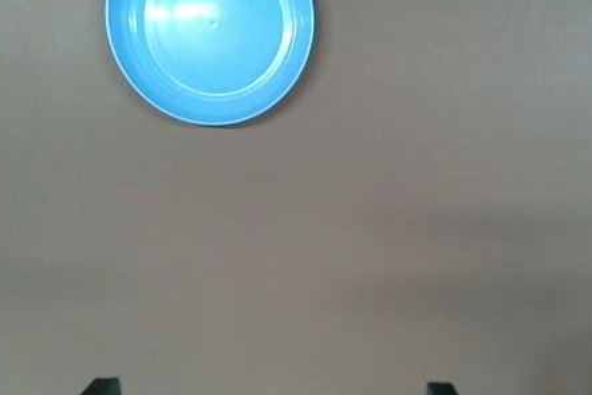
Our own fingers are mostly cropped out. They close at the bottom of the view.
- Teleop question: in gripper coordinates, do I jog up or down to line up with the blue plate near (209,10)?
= up
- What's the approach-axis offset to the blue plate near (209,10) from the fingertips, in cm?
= 37.3
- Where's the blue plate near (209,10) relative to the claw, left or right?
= left
